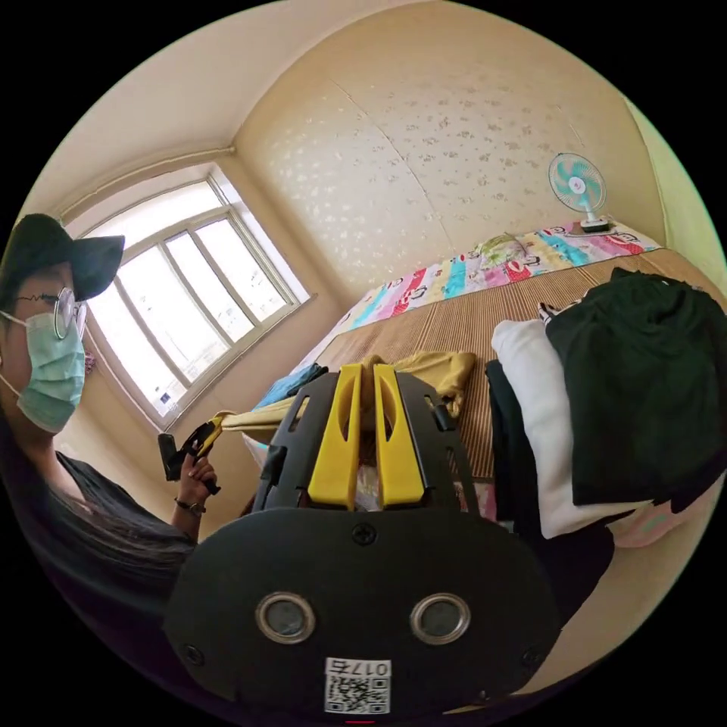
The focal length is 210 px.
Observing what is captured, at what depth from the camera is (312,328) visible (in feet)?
6.128

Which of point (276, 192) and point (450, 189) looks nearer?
point (450, 189)

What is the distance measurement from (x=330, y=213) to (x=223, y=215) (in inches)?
43.60

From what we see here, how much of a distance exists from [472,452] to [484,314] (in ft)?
1.659

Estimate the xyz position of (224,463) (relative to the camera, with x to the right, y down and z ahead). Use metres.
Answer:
(-0.996, 0.661, 1.241)

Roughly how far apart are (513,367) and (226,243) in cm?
227.9

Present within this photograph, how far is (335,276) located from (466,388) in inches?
71.11

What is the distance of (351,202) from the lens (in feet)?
4.463

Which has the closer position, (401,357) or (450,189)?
(401,357)

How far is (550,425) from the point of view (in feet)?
0.567

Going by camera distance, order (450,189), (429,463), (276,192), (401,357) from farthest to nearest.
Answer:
1. (276,192)
2. (450,189)
3. (401,357)
4. (429,463)

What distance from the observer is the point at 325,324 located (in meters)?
1.957

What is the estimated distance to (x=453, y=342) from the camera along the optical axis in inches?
24.65

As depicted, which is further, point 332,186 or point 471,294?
point 332,186

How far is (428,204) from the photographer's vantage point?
1.157m

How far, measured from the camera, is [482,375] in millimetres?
465

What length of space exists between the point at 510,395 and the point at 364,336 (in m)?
0.854

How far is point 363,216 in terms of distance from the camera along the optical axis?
1409 mm

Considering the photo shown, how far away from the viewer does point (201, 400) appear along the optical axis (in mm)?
1222

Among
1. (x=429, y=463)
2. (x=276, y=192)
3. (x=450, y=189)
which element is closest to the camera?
(x=429, y=463)

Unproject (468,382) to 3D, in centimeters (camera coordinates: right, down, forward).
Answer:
(25.1, 3.0, 47.5)

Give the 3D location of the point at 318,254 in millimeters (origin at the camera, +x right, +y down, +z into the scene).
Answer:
(-431, -1098, 1811)

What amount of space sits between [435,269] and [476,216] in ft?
1.562
